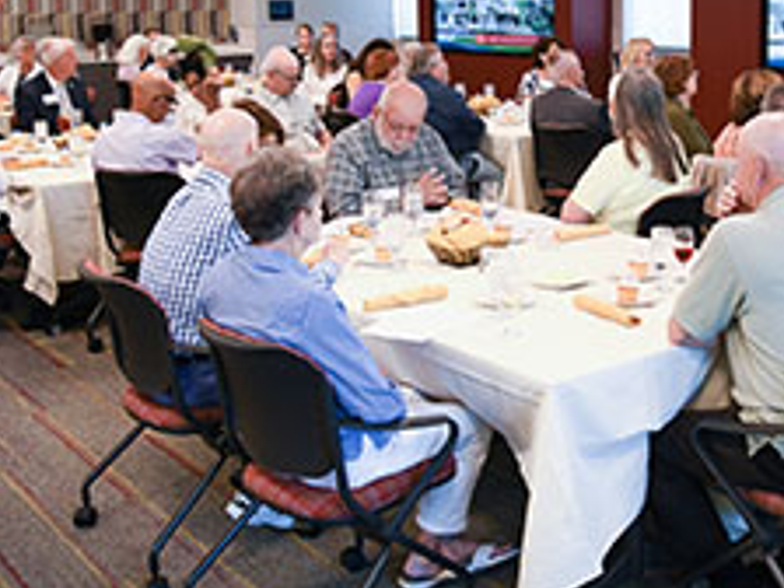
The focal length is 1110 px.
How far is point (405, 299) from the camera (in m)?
3.357
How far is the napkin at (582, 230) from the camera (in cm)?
418.8
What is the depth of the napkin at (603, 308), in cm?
322.6
